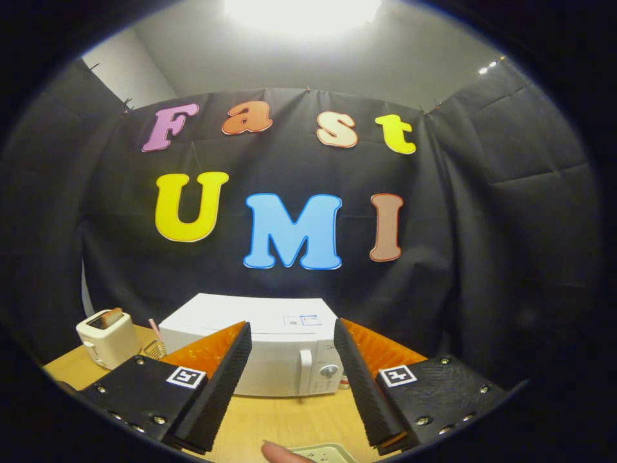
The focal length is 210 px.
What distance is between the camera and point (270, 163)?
0.746 m

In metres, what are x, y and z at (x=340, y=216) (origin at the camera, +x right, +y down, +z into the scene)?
(0.114, -0.062, 0.745)

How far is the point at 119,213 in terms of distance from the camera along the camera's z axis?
62.1 cm

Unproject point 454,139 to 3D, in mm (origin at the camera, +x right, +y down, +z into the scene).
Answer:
(728, -523, 753)

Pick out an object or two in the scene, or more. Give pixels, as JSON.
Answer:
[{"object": "wooden table", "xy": [269, 420]}]

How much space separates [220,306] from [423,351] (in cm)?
89.4

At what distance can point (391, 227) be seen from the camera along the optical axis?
0.772m

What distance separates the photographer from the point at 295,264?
0.713 meters

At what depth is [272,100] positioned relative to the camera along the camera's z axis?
0.809 m

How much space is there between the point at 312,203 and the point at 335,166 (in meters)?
0.203

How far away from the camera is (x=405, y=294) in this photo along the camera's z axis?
0.753m

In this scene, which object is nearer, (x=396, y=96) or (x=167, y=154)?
(x=167, y=154)

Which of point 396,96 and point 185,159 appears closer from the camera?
point 185,159

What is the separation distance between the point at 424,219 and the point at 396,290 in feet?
1.155

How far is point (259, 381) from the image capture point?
1.123ft

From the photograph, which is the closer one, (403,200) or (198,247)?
(198,247)

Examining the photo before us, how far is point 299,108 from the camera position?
812 millimetres

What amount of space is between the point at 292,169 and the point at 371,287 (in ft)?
1.933
